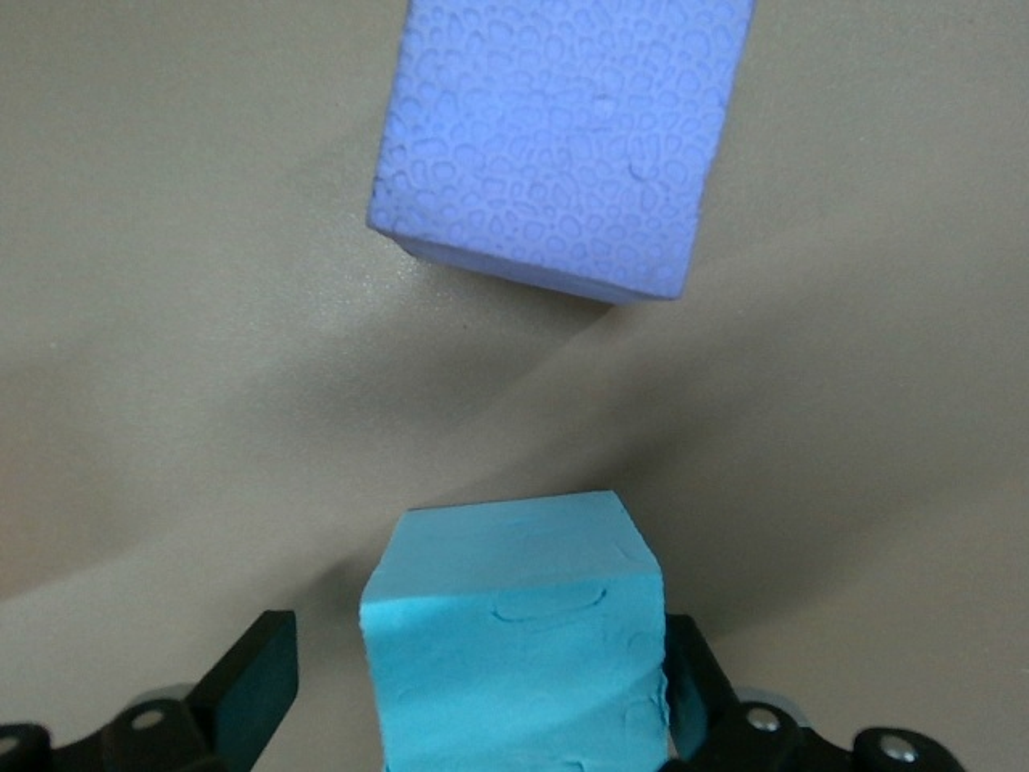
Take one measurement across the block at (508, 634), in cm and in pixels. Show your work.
Real span ≈ 5.8 cm
Opposite edges: (366, 639), (663, 630)
Span in pixels = √((663 − 366)² + (639 − 630)²) = 297 px
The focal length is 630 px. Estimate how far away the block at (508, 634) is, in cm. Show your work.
Distance from the camera = focal length × real span ÷ span in pixels = 630 × 5.8 ÷ 297 = 12.3 cm
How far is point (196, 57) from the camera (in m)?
0.16
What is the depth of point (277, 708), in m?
0.14
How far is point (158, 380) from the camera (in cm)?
17.1
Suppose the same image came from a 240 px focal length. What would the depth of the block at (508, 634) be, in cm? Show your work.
Distance from the camera = focal length × real span ÷ span in pixels = 240 × 5.8 ÷ 297 = 4.7 cm
